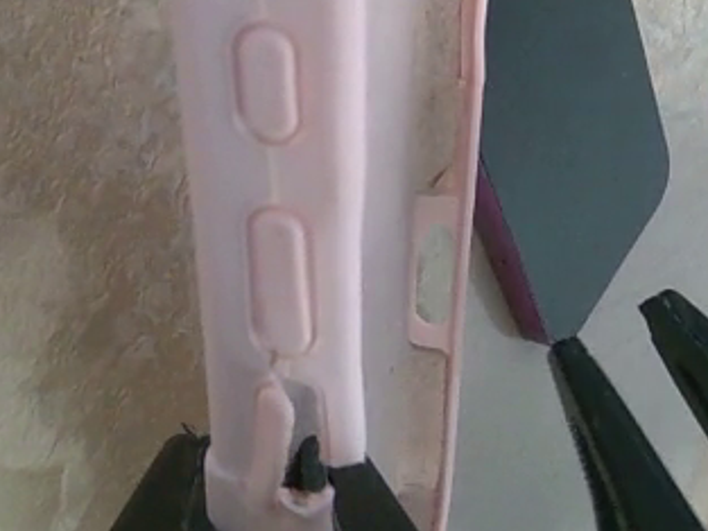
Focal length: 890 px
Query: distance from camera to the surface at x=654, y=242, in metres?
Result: About 0.268 metres.
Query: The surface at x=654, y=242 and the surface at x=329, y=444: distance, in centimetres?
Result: About 21.2 centimetres apart.
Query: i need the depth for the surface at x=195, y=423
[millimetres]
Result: Approximately 149 millimetres.
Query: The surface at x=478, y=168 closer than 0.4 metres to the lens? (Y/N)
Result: Y.
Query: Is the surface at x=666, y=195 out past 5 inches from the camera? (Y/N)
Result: Y.
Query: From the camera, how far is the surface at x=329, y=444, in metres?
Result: I'd say 0.077 metres.
